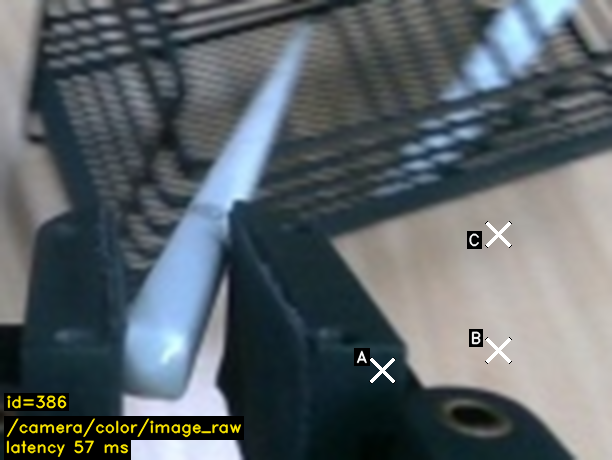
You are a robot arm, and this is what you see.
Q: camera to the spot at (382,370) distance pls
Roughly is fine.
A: That's 0.08 m.
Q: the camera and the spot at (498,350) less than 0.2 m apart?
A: no
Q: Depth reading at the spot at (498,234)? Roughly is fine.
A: Looks like 0.34 m.
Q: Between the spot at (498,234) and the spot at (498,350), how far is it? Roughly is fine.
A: approx 0.04 m
